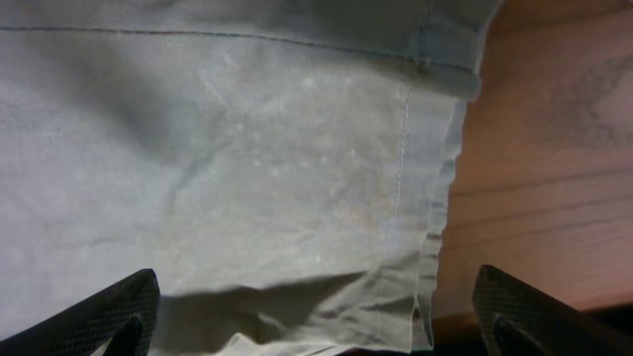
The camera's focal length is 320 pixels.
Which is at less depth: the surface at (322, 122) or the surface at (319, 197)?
The surface at (322, 122), it seems.
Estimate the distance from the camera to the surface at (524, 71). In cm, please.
It's about 10.7 cm away.
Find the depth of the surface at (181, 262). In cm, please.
It's about 15.2 cm away.
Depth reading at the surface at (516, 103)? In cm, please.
Somewhere near 11.5 cm.
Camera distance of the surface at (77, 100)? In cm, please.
It's 9.8 cm away.
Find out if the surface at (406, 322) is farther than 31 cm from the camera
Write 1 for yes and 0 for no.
0
